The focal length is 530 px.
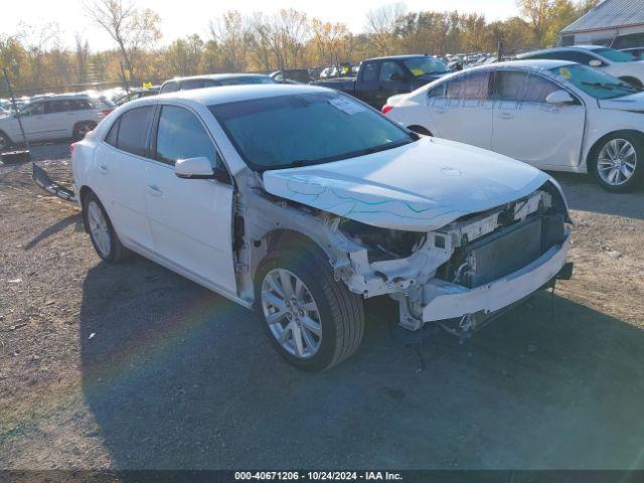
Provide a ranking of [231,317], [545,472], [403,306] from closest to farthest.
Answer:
1. [545,472]
2. [403,306]
3. [231,317]

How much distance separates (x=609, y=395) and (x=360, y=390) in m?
1.39

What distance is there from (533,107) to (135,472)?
657 centimetres

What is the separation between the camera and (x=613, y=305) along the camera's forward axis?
396 centimetres

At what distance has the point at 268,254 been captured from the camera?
3.36 metres

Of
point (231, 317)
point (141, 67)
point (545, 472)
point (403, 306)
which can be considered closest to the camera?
point (545, 472)

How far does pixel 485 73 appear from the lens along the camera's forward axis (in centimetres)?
775

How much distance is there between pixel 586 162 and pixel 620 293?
3263 millimetres

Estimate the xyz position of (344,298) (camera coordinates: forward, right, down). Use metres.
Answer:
(3.05, 0.13, 0.32)

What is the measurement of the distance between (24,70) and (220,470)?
201 ft

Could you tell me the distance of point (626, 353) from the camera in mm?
3334

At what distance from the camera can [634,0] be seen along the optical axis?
37.7 m

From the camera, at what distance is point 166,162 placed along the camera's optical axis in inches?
164

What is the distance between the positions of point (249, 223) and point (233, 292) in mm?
554

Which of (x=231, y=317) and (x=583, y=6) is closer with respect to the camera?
(x=231, y=317)

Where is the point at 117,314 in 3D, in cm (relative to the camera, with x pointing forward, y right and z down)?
(454, -174, 62)

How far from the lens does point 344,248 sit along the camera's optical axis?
115 inches

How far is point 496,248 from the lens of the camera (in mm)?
3070

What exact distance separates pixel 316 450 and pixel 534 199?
207 cm

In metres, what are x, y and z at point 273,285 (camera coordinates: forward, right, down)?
(3.39, -0.31, 0.28)

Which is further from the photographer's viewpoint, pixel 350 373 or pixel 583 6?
pixel 583 6

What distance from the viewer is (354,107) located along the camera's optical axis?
4570mm

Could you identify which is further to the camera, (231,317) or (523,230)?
(231,317)
